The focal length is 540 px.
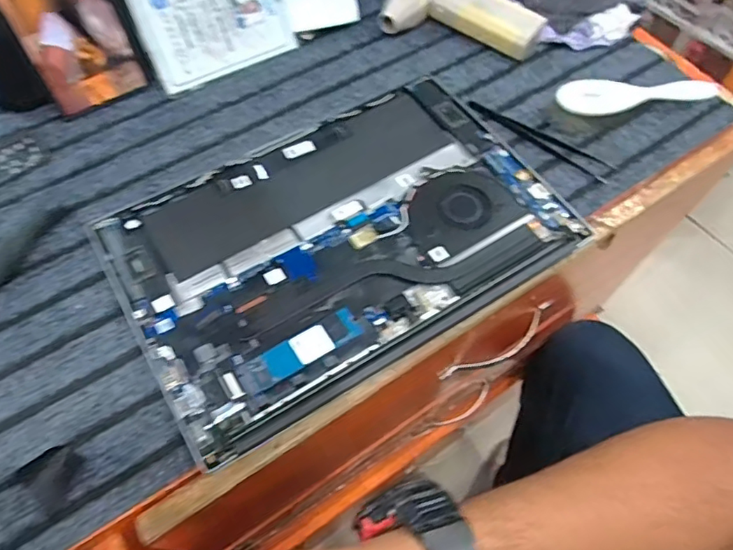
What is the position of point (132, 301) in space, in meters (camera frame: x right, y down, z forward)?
(-0.163, 0.018, 0.371)

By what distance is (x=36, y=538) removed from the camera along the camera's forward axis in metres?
0.310

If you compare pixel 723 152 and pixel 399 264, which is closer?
pixel 399 264

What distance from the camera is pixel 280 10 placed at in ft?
1.669

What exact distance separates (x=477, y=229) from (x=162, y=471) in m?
0.273

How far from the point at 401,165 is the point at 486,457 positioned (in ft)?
2.706

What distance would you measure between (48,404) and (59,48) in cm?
28.5

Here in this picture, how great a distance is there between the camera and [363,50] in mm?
532

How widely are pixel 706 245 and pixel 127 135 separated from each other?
4.527 ft

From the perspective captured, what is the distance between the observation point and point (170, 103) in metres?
0.485

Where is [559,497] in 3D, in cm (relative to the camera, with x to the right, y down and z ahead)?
(9.5, 11.0, 26.9)

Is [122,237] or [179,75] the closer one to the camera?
[122,237]

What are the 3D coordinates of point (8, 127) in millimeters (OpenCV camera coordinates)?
(-316, -130, 467)

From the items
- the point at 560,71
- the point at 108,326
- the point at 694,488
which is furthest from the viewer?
the point at 560,71

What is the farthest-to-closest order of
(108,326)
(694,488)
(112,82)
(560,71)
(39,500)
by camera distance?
(560,71)
(112,82)
(108,326)
(39,500)
(694,488)

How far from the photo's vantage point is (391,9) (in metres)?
0.512

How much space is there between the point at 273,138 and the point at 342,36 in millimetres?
149

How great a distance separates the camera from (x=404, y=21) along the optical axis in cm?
51.9

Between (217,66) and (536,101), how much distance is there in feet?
0.972

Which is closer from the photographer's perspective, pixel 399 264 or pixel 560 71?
pixel 399 264

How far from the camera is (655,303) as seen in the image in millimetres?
1395

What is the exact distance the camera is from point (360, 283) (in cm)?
38.4

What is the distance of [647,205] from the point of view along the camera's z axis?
448mm
